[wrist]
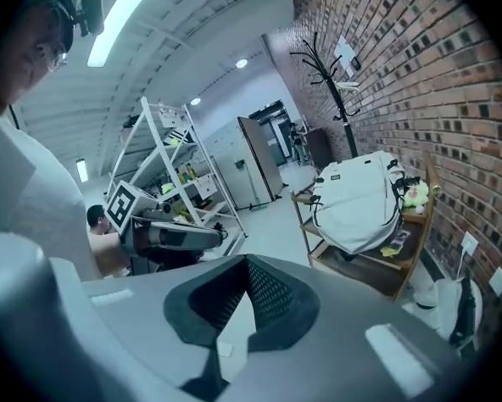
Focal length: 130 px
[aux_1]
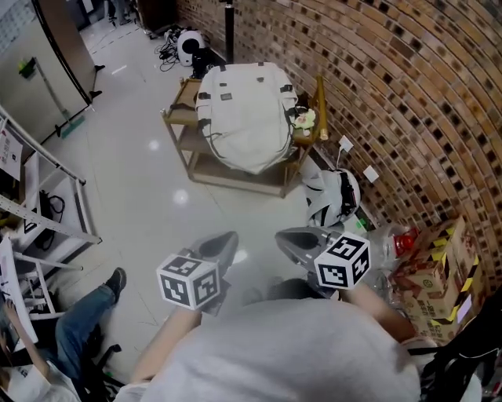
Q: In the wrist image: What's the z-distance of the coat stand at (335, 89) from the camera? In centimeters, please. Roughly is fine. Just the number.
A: 65
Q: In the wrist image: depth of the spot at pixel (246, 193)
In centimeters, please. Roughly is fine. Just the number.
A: 274
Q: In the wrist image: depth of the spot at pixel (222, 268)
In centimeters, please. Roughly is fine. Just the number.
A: 7
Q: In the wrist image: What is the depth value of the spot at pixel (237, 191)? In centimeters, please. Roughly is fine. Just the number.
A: 280
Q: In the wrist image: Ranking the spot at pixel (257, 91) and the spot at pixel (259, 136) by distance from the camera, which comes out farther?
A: spot at pixel (257, 91)
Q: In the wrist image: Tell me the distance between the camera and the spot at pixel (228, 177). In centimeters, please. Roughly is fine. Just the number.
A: 274
